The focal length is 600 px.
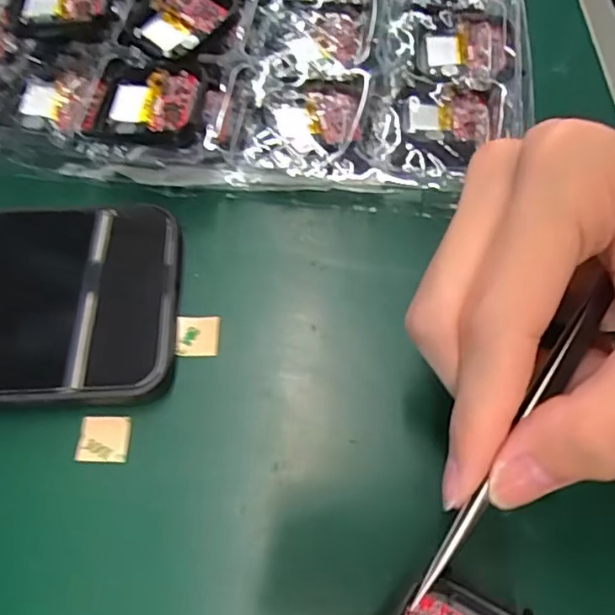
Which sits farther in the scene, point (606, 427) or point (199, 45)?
point (199, 45)

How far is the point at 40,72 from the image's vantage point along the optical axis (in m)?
0.257

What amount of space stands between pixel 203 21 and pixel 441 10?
10.4cm

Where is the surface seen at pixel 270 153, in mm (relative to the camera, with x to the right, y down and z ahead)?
(-14, -60, 232)

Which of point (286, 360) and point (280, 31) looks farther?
point (280, 31)

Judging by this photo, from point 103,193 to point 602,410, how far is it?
18.7 cm

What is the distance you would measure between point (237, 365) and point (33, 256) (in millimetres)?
87

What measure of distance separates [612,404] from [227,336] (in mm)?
128

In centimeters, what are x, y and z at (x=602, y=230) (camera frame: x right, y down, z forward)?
(7.3, -1.9, 14.9)

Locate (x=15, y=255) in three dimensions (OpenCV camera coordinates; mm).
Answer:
(-109, -19, 224)

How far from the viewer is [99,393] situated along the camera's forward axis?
0.198 meters

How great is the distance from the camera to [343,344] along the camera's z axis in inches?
8.51

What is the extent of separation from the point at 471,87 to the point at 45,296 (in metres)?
0.184

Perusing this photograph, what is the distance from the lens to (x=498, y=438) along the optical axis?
0.501 feet

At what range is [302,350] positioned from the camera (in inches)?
8.50

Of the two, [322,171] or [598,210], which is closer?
[598,210]

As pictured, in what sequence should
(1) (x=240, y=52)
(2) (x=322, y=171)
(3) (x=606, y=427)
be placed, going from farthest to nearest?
(1) (x=240, y=52) → (2) (x=322, y=171) → (3) (x=606, y=427)

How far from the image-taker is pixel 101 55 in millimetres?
250

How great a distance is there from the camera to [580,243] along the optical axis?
147 millimetres

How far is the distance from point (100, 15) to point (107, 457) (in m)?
0.181

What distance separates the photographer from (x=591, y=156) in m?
0.151

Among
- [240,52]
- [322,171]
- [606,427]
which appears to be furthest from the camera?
[240,52]

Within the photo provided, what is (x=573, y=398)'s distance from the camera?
145 millimetres
